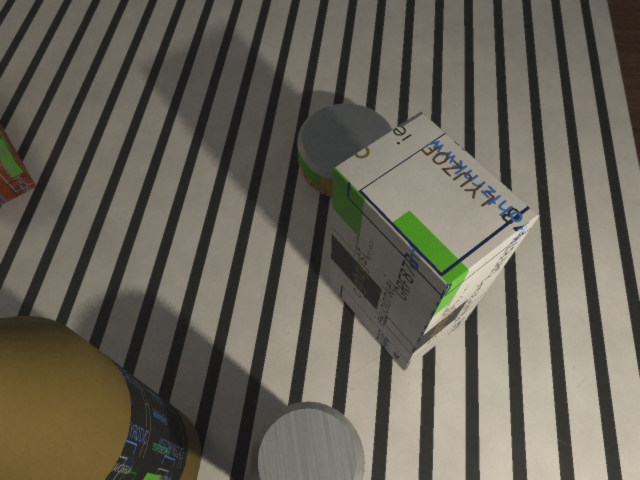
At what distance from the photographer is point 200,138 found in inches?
19.56

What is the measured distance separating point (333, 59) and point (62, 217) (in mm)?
304

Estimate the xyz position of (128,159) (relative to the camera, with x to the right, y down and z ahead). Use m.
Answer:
(-0.177, -0.074, 0.486)

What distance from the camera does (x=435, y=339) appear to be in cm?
37.2

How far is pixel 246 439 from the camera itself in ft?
1.215

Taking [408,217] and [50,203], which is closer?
[408,217]

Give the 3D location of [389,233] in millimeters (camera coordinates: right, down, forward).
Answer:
(36, -3, 271)

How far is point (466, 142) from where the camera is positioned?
0.492m

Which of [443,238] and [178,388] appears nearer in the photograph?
[443,238]

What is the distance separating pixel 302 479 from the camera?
23.6 cm

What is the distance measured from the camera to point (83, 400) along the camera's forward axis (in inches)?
7.66

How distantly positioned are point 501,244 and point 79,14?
0.540 m

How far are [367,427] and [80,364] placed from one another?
0.754ft

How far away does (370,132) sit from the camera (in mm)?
454

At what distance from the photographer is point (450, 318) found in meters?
0.340

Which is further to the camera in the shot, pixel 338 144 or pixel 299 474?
pixel 338 144

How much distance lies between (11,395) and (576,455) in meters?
0.352
